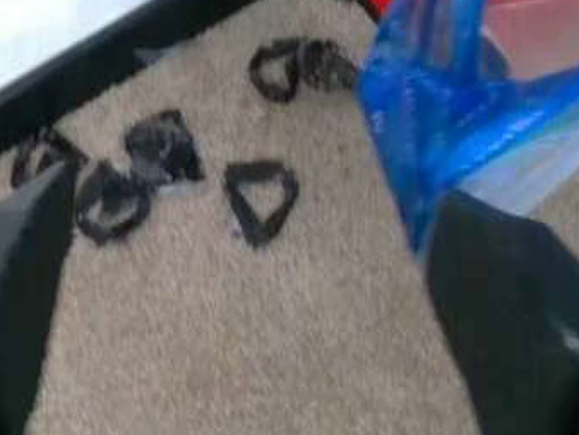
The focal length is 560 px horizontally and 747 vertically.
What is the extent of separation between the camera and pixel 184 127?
0.489 meters

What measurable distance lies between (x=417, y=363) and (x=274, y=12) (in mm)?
287

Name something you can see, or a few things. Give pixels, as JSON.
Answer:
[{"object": "garbage bag", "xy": [444, 93]}]

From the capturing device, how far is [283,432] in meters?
0.386

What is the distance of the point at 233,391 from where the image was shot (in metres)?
0.397

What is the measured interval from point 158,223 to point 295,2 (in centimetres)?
22.8

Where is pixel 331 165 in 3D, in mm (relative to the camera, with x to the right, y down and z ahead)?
(33, -33, 481)

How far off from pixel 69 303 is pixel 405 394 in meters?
0.253

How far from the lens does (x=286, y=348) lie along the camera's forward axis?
1.353 ft

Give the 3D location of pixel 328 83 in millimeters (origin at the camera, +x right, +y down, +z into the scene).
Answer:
(33, -92, 517)

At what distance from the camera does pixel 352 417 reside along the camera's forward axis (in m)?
0.394

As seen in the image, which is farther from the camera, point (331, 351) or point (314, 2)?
point (314, 2)

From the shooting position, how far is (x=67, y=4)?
43.6cm

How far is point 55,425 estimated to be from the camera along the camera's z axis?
0.376 m

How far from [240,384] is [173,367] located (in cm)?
5.0

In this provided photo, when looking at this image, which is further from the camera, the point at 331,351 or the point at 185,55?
the point at 185,55

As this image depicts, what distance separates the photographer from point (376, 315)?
1.398 feet
